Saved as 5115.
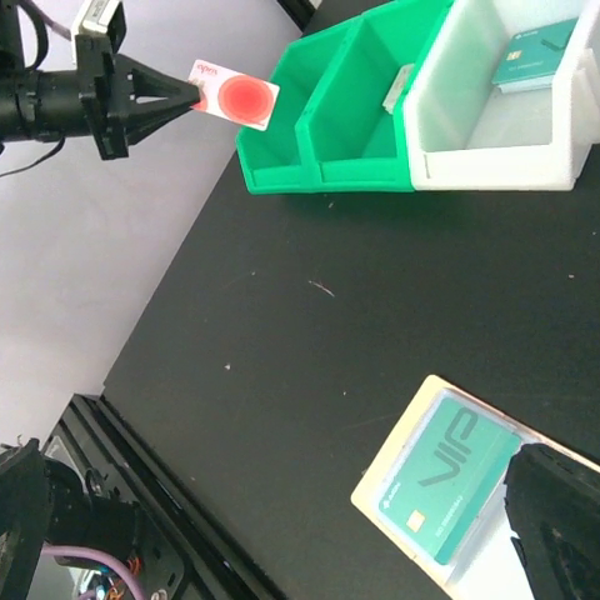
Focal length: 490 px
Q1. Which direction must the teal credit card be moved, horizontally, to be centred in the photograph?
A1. Left

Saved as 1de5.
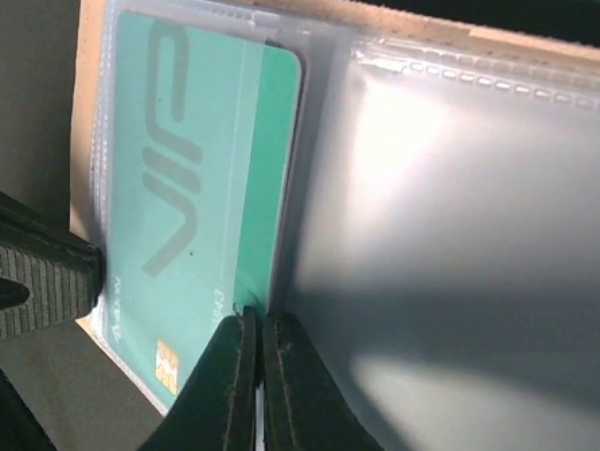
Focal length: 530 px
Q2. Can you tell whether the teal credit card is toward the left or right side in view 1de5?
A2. Left

